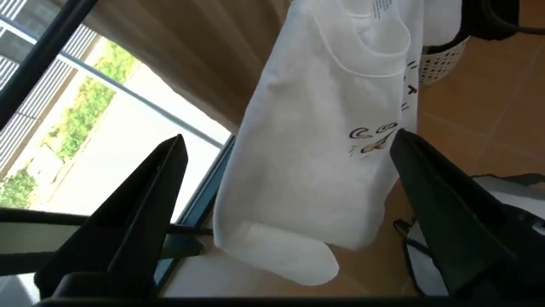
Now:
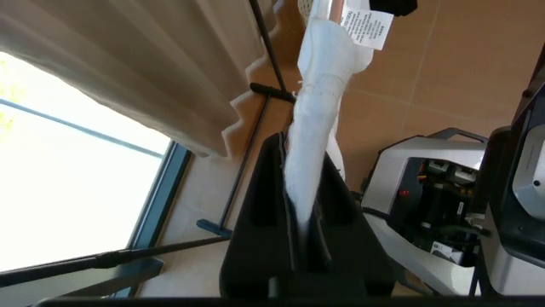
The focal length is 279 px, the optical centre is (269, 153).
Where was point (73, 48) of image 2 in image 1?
[162, 41]
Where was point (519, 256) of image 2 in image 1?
out of view
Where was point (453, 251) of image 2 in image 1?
out of view
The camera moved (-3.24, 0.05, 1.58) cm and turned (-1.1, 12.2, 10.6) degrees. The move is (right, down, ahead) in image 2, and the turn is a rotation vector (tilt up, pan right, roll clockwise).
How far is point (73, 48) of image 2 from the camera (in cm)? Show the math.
Match in image 1: (162, 41)
Lens distortion: small
With the camera's turn undone = (162, 41) rotated by (1.1, -12.2, -10.6) degrees = (63, 51)
Parallax in x = 63 − 73 = -10 px
Pixels from centre = 63 − 269 = -206 px
Depth = (focal length × move right − pixels from centre × move ahead) / parallax = (279 × (-3.24) − (-206) × 1.58) / (-10) = (-903.96 − (-325.48)) / (-10) = -578.48 / (-10) = 57.8 cm
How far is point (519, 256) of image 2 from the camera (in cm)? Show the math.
Match in image 1: out of view, so can't triangulate
Depth ≈ 35.3 cm
